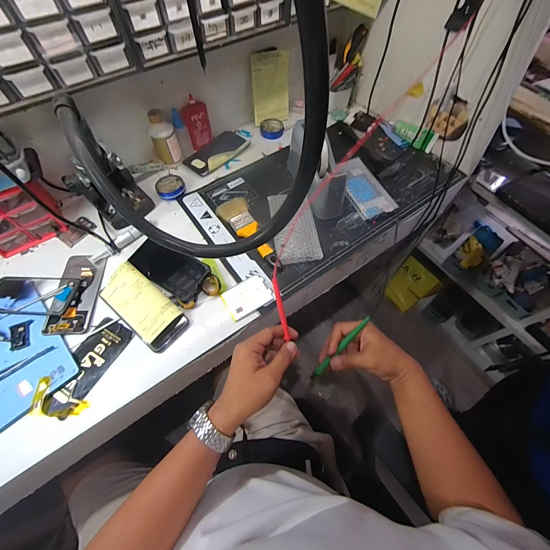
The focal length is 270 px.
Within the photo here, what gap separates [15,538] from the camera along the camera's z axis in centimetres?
64.1

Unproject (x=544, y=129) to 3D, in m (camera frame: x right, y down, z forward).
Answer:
(0.943, -0.510, 0.951)

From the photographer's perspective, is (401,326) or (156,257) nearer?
(156,257)

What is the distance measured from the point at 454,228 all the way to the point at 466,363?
1.920ft

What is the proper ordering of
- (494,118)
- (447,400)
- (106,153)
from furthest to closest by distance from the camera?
1. (447,400)
2. (494,118)
3. (106,153)

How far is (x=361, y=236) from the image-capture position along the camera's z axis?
0.56m

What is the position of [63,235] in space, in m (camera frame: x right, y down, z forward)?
(-0.435, -0.080, 0.557)

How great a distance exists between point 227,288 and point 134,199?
305 millimetres

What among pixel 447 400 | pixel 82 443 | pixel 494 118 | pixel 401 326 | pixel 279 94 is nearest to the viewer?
pixel 82 443

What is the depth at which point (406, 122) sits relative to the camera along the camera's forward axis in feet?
2.27

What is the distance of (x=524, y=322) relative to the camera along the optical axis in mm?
950

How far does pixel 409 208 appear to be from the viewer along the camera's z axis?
1.937ft

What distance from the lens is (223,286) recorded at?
50.9cm

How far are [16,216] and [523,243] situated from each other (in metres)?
1.53

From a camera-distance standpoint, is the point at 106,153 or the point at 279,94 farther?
the point at 279,94

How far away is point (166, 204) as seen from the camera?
0.61 meters

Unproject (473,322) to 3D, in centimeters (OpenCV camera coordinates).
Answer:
(87.1, 20.7, 119.3)

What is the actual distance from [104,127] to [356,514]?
2.472 ft

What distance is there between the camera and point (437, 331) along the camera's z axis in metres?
1.25

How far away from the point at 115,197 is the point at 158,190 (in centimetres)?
32.7

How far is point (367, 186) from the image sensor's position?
61.8cm

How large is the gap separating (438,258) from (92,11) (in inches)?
46.49

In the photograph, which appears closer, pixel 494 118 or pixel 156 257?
pixel 494 118
